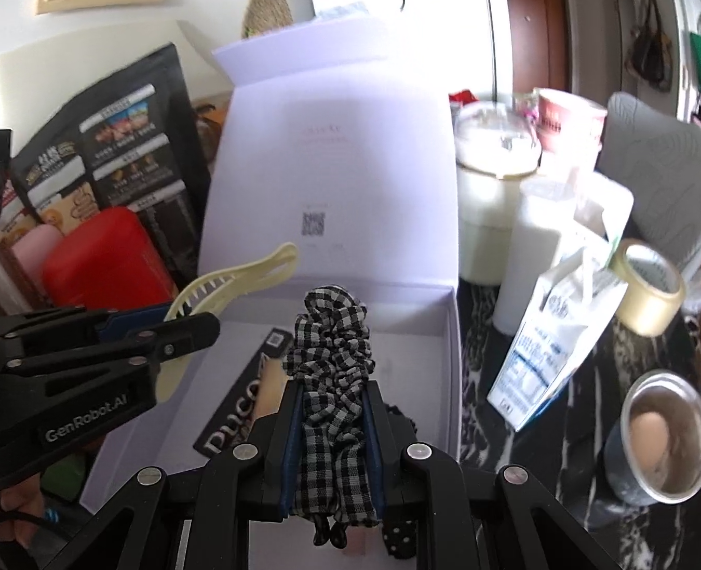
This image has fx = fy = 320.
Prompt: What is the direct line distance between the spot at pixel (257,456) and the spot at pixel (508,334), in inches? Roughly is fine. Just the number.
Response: 10

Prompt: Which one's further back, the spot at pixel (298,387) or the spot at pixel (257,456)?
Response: spot at pixel (298,387)

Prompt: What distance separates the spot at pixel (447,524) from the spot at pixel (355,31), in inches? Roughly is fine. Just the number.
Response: 13

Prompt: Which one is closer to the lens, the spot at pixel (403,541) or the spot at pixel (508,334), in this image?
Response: spot at pixel (403,541)

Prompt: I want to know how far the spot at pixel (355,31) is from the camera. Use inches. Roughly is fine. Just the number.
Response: 9

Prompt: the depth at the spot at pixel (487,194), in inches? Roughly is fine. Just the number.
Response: 9

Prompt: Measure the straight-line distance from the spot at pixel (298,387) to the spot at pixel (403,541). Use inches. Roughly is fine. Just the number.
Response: 5

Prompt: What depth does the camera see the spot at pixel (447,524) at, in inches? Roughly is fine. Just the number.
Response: 2

